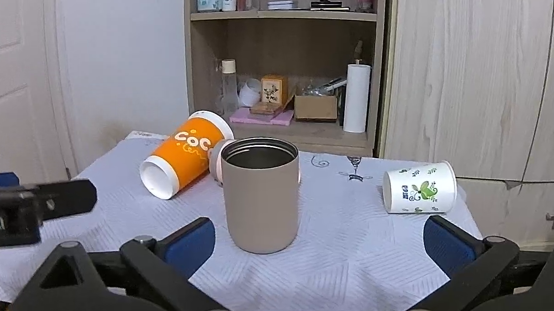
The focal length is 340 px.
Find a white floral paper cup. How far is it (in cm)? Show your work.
Pixel: (420, 188)
Opposite edges: (415, 166), (424, 214)
Size in the image = sqrt((424 - 415)**2 + (214 - 166)**2) = 49 px
True size ~ 6.3 cm
Distance = focal length * true size / size in the image = 340 * 6.3 / 49 = 43.7 cm
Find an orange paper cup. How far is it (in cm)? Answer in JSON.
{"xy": [185, 153], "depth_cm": 44.2}
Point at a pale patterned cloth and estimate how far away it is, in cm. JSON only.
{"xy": [359, 261], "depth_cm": 34.7}
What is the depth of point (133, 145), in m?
0.589
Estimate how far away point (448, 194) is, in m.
0.400
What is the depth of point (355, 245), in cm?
37.3
